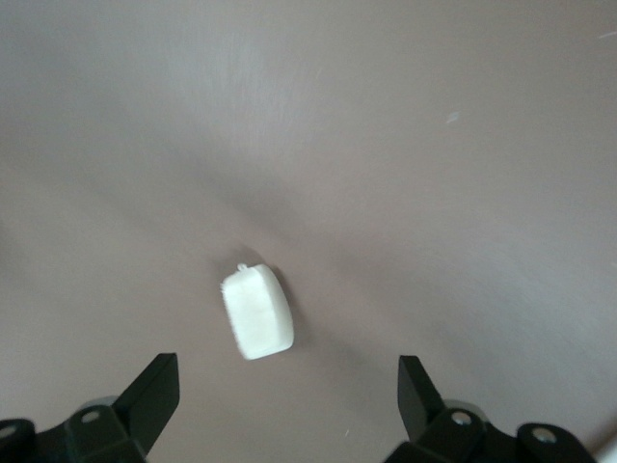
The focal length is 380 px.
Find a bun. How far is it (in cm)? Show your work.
Position in the image: (257, 313)
Opposite edges: (228, 317), (286, 299)
Apparent span = sqrt((286 - 228)**2 + (317 - 299)**2) = 61 px
True span ~ 4.3 cm
Depth = focal length * true span / apparent span = 380 * 4.3 / 61 = 26.8 cm
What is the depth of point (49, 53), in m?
0.28
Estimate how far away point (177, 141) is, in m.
0.29
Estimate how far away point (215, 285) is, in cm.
30.2
